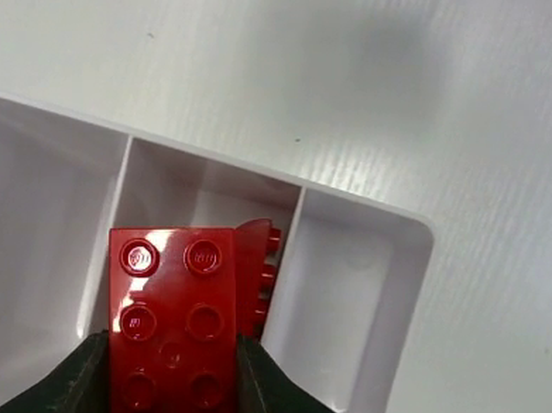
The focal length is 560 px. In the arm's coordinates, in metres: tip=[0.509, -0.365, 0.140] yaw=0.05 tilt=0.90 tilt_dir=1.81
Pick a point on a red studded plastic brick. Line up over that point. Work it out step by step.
Red studded plastic brick: at (172, 278)
Spot straight below the gripper: (176, 348)
Offset right in the picture ≈ 0.002 m
Offset up in the picture ≈ 0.019 m
Picture right, in the arm's axes = (cos(yaw), sin(yaw)) = (cos(0.05), sin(0.05)) = (0.999, 0.050)
Picture up, in the arm's axes = (-sin(yaw), cos(yaw)) = (-0.050, 0.999)
Move = offset right × picture right + offset up × picture up = 0.002 × (0.999, 0.050) + 0.019 × (-0.050, 0.999) = (0.001, 0.019) m
New position = tip + move = (0.509, -0.365) + (0.001, 0.019) = (0.510, -0.346) m
Distance to move = √(0.001² + 0.019²) = 0.019 m
Lined up to begin with (within 0.02 m)? 0.019 < 0.02, so yes
